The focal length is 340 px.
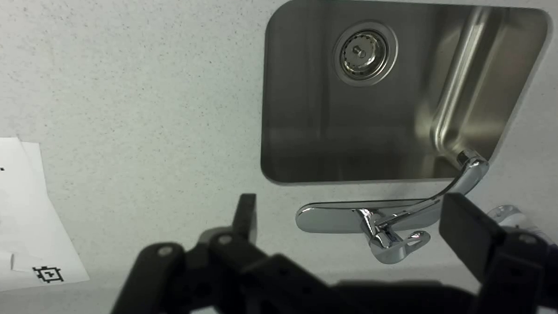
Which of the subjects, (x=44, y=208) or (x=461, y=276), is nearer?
(x=44, y=208)

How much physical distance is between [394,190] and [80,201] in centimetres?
48.9

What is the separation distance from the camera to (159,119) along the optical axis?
1.484 ft

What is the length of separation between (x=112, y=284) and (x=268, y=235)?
0.974ft

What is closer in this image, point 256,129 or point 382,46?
point 256,129

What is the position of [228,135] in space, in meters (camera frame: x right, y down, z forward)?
(-0.070, -0.029, 0.477)

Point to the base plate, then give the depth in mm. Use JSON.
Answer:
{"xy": [328, 218], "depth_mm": 571}

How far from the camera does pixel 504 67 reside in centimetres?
53.9

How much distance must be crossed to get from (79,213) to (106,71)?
0.774 ft

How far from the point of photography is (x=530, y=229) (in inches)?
23.53

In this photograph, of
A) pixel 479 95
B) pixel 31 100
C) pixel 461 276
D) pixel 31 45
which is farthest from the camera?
pixel 461 276

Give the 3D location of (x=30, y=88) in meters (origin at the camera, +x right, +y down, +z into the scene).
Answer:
(-0.296, -0.082, 0.410)

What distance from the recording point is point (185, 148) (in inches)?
18.92

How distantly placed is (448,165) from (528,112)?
161 mm

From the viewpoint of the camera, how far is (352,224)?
22.98 inches

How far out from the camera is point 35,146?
0.450m

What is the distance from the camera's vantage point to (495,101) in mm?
565

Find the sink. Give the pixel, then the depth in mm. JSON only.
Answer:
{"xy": [296, 108], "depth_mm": 626}

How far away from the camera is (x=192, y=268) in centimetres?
11.0
